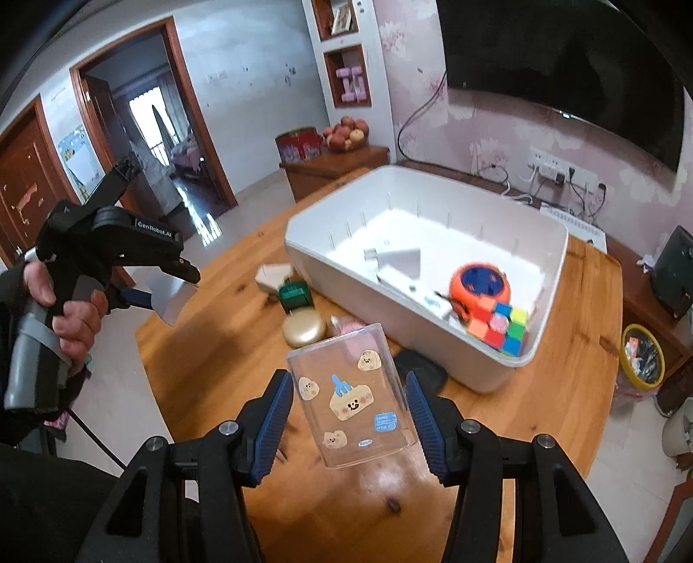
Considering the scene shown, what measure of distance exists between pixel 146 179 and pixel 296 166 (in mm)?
2274

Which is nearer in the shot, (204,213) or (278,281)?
(278,281)

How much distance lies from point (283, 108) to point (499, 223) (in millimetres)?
2533

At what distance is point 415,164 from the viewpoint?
4.172ft

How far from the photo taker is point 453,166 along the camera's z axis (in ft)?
3.818

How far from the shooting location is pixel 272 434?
3.25 inches

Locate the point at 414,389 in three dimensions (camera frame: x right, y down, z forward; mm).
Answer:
(26, 34, 103)

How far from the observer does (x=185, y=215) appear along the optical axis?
237.3 centimetres

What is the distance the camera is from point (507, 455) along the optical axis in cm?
6.2

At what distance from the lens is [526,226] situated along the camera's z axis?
0.965 ft

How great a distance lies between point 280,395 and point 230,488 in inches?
1.90

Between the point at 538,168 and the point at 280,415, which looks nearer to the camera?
the point at 280,415

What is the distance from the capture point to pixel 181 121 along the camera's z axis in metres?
2.110

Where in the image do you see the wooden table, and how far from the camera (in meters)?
[542,390], 0.217 meters

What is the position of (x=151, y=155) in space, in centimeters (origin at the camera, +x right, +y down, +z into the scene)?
(-223.1, -169.2, 200.8)

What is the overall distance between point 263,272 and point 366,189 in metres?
0.205

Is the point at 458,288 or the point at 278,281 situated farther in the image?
the point at 278,281

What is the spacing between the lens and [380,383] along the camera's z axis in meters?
0.115

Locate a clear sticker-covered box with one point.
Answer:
[351, 394]
